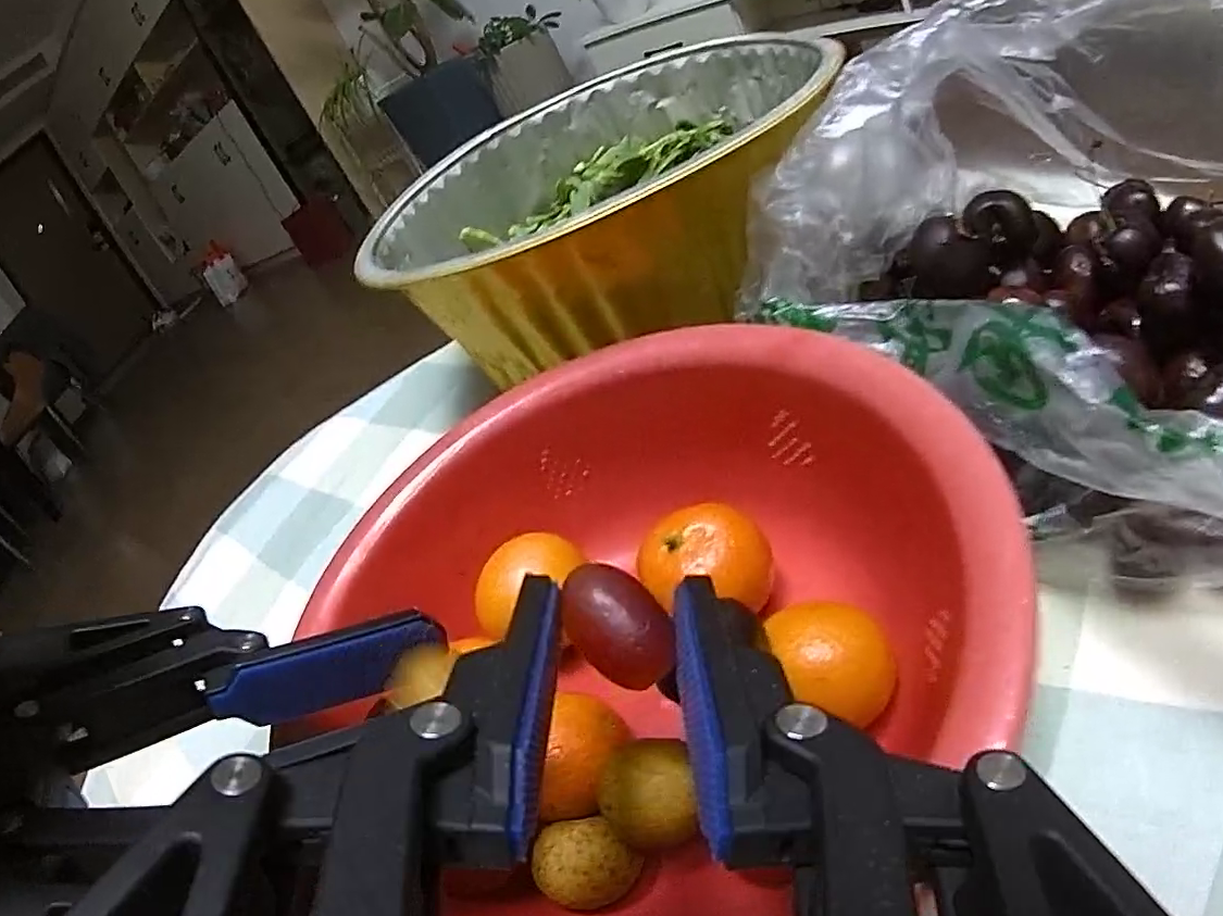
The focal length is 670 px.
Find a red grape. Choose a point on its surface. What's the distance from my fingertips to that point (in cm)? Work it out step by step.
Where the fingertips would meet: pixel (618, 610), depth: about 12.9 cm
Red grape: pixel (613, 622), depth: about 11.8 cm
Forward = object depth - fingertip depth = 11.8 - 12.9 = -1.1 cm
Right of the fingertips: about -0.1 cm
Down from the fingertips: about -0.1 cm
Total distance = sqrt(forward^2 + right^2 + down^2) = sqrt((-1.1)^2 + (-0.1)^2 + (-0.1)^2) = 1.1 cm
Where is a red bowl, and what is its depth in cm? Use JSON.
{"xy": [880, 499], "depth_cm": 16.1}
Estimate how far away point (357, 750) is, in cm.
7.2
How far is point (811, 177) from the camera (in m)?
0.200
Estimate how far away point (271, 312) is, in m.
2.800
